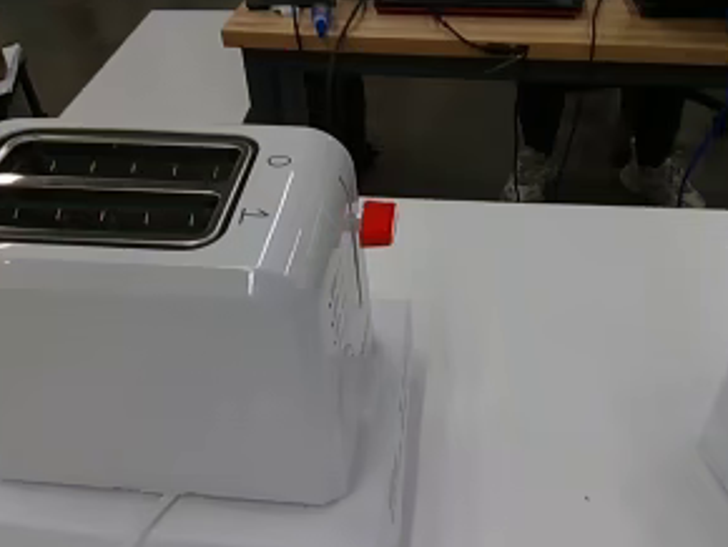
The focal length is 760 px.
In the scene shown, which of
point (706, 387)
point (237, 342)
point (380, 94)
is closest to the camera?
point (237, 342)

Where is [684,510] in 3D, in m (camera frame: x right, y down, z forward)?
(0.214, 0.159, 0.514)

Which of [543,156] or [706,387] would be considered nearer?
[706,387]

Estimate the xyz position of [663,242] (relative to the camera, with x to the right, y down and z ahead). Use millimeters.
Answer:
(284, -30, 723)

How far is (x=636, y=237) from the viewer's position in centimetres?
73.0

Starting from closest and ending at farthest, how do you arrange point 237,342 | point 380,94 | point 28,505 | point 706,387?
point 237,342
point 28,505
point 706,387
point 380,94

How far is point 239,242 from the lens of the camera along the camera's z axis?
0.375 m

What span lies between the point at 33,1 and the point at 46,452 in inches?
137.92

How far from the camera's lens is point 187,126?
46.9 centimetres

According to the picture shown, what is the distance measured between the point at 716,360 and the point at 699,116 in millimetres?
2084

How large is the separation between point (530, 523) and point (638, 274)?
0.279 meters

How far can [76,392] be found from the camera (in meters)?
0.423

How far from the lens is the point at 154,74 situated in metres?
1.642

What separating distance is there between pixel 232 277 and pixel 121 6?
11.023 feet

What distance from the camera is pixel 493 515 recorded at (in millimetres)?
518

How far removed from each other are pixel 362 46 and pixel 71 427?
1.002 meters

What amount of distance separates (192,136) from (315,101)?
3.721 feet

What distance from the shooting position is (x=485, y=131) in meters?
2.530

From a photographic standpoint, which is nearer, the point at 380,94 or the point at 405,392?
the point at 405,392

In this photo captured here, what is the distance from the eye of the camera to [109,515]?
1.539 ft

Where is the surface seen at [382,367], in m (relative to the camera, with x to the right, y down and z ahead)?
(0.013, 0.068, 0.546)

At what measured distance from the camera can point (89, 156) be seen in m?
0.456

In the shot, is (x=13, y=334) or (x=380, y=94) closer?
(x=13, y=334)
